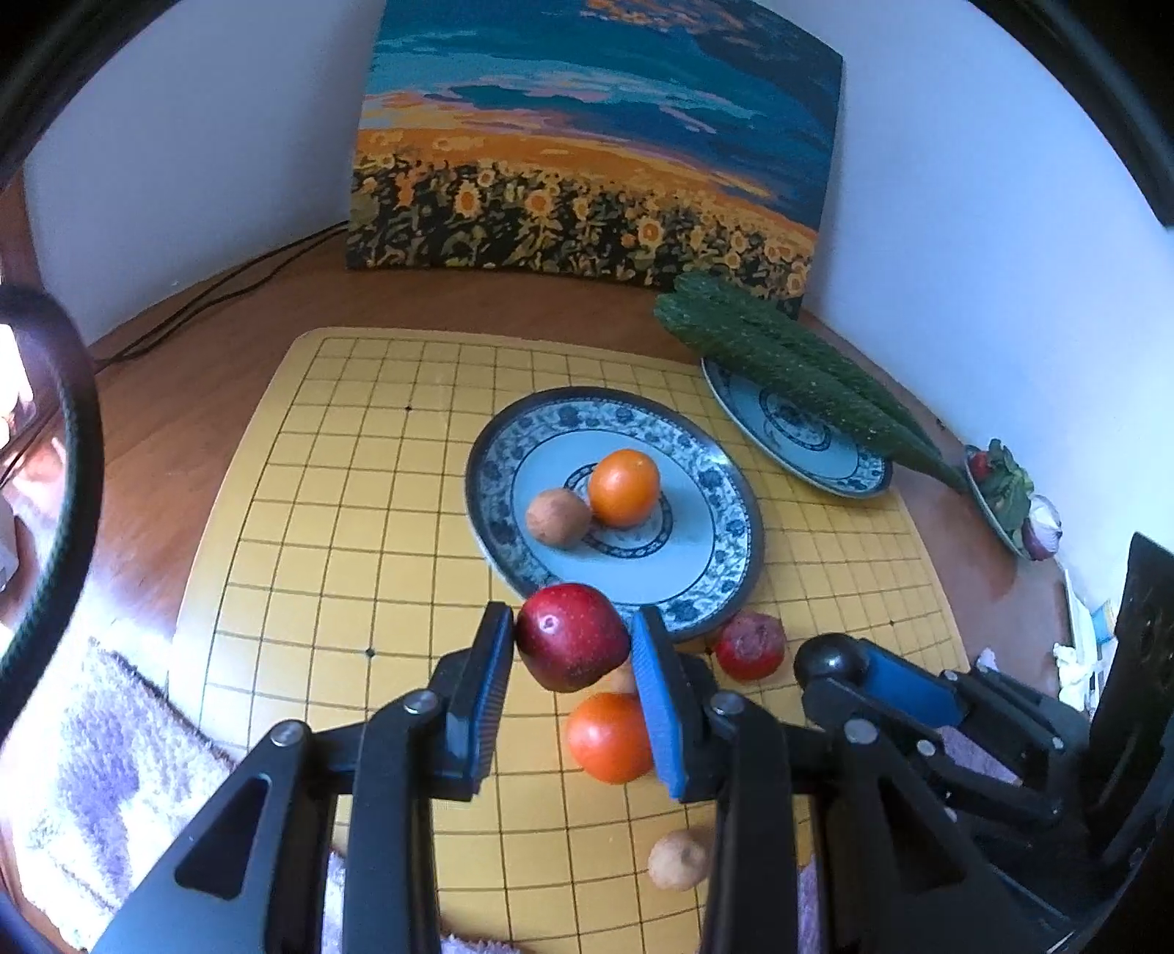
Q: hey, in this photo is the yellow grid board at pixel [340, 571] on the left or right side of the small brown fruit at pixel [556, 514]?
A: Left.
Q: Which horizontal direction does the wrinkled red fruit at pixel [752, 643] take toward the red apple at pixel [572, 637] in this image, right or left?
A: Left.
Q: to bring the wrinkled red fruit at pixel [752, 643] to the red apple, closer to camera or farther from camera?
A: Closer.
Q: The red apple doesn't move, so does the blue-patterned plate at pixel [690, 561] have to travel farther from the camera or closer to the camera to get to it?
A: Closer.
